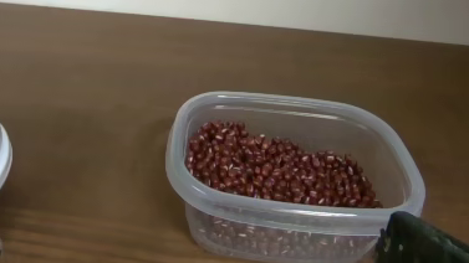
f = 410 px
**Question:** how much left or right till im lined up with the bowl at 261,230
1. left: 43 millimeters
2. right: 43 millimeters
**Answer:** 2.

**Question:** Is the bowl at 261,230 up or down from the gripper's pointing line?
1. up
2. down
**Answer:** 2.

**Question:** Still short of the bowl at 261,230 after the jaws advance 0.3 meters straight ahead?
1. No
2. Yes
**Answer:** 1.

